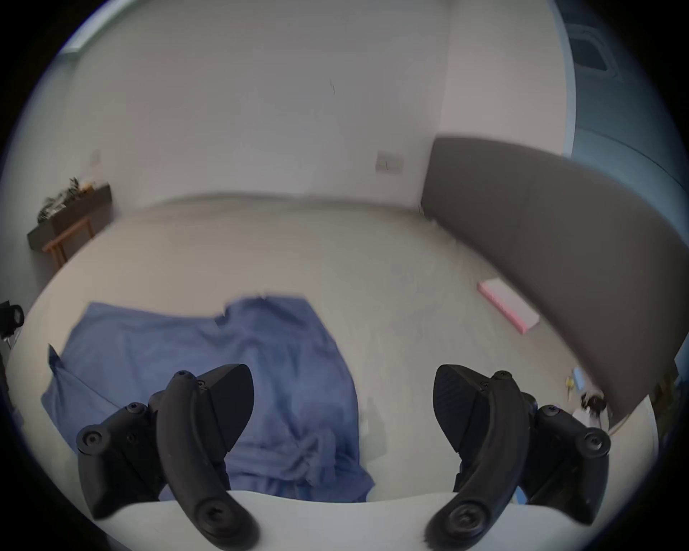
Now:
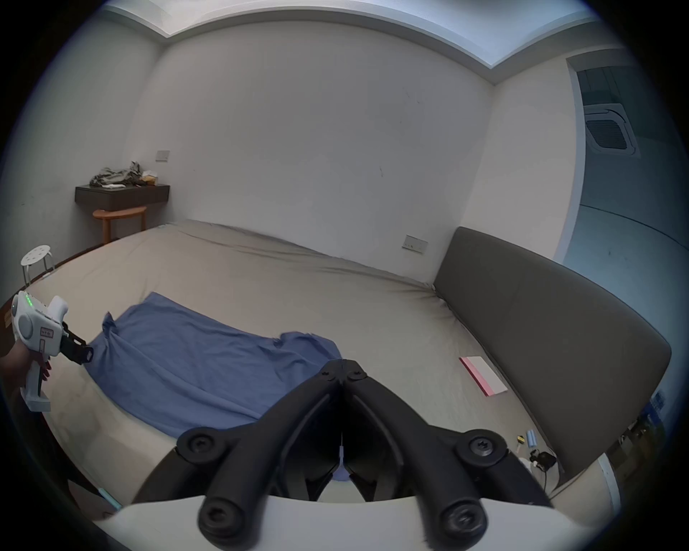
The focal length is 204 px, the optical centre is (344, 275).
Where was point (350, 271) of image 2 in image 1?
[319, 207]
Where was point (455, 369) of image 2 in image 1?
[476, 300]
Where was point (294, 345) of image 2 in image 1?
[242, 319]
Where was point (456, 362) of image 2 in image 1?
[474, 292]
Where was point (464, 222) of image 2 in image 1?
[443, 130]
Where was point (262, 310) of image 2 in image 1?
[206, 279]
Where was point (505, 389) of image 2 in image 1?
[537, 318]
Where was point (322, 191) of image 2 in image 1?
[268, 125]
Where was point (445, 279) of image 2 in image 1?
[433, 197]
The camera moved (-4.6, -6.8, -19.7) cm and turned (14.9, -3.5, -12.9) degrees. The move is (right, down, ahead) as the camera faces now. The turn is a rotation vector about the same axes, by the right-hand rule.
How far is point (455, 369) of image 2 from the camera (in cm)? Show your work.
Same point in image 1: (476, 300)
Lens distortion: too large to triangulate
Depth ≈ 62.5 cm
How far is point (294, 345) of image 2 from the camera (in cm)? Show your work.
Same point in image 1: (242, 319)
Lens distortion: too large to triangulate
Depth ≈ 49.0 cm
